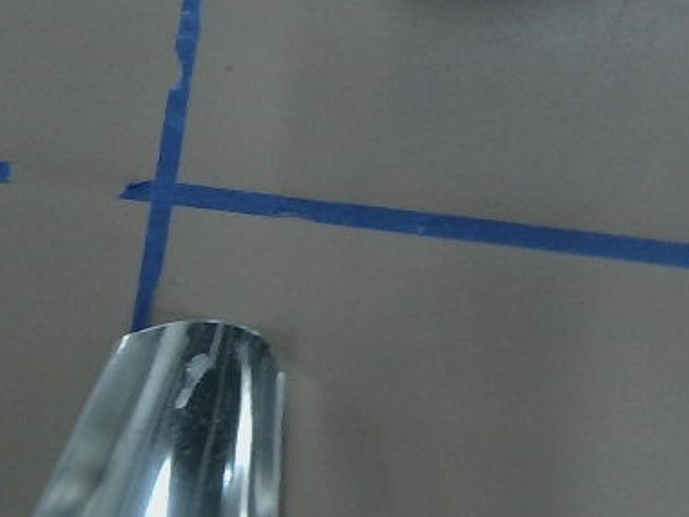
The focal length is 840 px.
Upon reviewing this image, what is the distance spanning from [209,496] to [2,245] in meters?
0.15

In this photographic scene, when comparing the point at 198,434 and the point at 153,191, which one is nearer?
the point at 198,434

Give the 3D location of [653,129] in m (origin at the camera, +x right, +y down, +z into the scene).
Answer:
(0.125, -0.052, 0.328)

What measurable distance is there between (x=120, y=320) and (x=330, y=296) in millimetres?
92

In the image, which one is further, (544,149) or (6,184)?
(6,184)

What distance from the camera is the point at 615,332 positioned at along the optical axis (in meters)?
0.33

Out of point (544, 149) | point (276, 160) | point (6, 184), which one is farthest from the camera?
point (6, 184)

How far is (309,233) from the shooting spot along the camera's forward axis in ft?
1.17

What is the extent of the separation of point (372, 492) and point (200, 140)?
165mm

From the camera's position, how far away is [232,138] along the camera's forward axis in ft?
1.19

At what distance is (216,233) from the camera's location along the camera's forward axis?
364 mm

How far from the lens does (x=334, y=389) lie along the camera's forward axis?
1.149ft

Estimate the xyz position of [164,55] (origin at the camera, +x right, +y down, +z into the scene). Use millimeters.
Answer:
(-79, -89, 372)

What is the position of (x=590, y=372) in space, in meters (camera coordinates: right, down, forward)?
(0.098, 0.046, 0.329)

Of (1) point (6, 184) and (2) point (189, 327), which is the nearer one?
(2) point (189, 327)

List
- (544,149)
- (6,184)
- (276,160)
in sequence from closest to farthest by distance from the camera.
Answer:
(544,149), (276,160), (6,184)

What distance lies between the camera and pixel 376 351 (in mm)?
347

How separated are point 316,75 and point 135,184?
3.61 inches

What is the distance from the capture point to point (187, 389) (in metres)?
0.34

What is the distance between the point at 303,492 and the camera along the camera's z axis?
351mm

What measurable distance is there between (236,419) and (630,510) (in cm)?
15.8

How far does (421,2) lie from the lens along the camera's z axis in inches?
13.78

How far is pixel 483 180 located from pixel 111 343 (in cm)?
17.3
